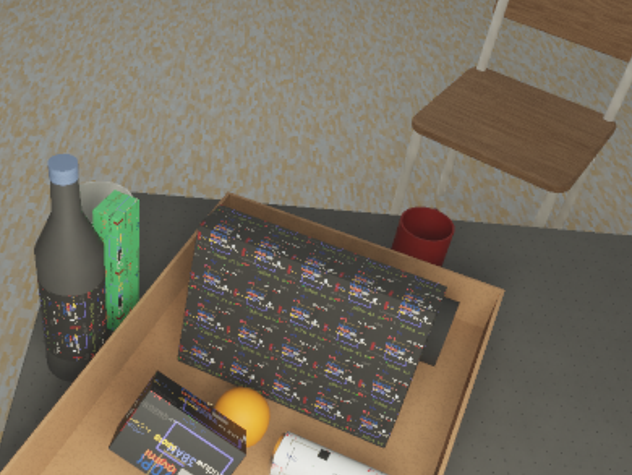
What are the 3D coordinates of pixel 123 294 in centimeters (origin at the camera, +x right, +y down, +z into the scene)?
(-23.9, 7.1, 99.8)

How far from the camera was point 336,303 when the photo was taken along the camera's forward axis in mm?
883

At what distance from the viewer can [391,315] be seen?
86.7cm

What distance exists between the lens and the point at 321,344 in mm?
913

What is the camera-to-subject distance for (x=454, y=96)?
235.7 cm

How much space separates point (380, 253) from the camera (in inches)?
44.45

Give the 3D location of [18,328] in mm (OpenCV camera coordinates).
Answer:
(-780, 238, 2067)

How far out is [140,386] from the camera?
0.969 metres

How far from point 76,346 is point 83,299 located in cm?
7.6

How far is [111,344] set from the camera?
0.925 metres

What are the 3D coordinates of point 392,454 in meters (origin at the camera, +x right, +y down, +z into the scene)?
(0.090, 0.254, 0.956)

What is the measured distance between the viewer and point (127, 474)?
875mm

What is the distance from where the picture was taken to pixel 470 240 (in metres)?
1.285
